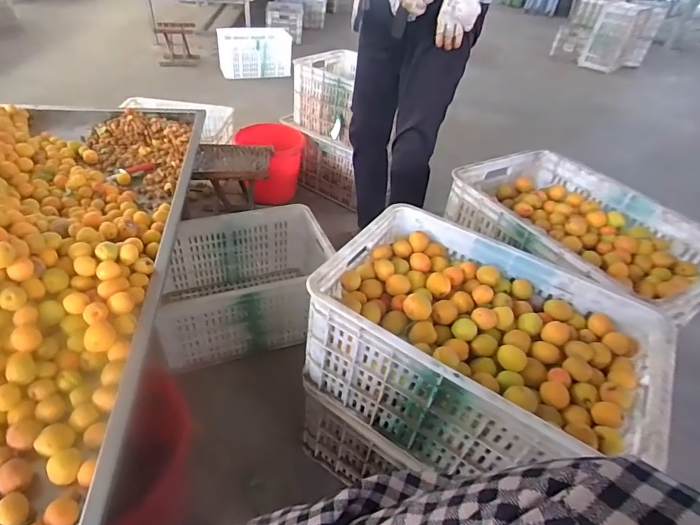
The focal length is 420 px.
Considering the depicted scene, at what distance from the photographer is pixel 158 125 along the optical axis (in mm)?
1379

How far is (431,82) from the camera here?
44.98 inches

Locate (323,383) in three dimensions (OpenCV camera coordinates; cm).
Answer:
(-5.7, 24.3, 83.8)

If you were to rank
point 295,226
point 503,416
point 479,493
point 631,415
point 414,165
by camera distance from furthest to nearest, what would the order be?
1. point 295,226
2. point 414,165
3. point 631,415
4. point 503,416
5. point 479,493

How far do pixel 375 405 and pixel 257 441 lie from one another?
0.47m

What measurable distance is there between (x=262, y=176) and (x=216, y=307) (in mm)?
614

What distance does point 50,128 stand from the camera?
1.36 m

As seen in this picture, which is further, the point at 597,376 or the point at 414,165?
the point at 414,165

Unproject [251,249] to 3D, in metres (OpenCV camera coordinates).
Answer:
(-0.349, -0.045, 1.429)

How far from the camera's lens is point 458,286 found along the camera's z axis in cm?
83.7

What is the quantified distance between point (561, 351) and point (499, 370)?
4.45 inches

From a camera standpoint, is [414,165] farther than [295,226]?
No

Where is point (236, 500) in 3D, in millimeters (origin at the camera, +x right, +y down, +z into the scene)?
(-252, 524, 901)

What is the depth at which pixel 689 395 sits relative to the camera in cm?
128.1

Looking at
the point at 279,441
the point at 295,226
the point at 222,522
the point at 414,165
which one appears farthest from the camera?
the point at 295,226

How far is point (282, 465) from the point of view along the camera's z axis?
1.04 meters

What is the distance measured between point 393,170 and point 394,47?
0.34 m

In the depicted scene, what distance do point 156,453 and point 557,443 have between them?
2.409 ft

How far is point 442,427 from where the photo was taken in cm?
72.0

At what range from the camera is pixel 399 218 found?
3.092 feet

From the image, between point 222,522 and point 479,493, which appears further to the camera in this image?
point 222,522

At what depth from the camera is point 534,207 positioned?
111.4 centimetres

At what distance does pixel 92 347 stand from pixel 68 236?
0.27m
